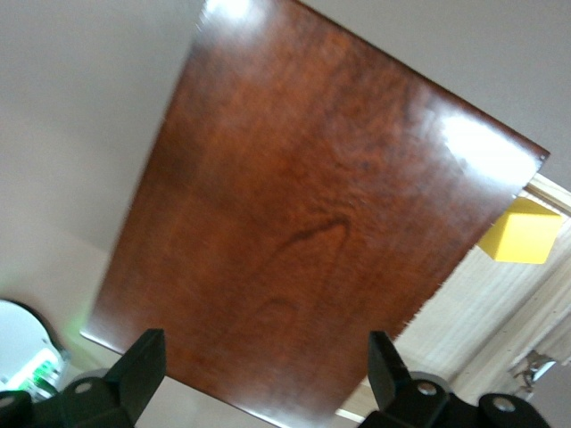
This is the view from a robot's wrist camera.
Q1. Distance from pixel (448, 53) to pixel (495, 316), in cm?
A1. 31.8

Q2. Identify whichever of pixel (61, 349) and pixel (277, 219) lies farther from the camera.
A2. pixel (61, 349)

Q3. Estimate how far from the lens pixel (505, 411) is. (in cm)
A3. 9.3

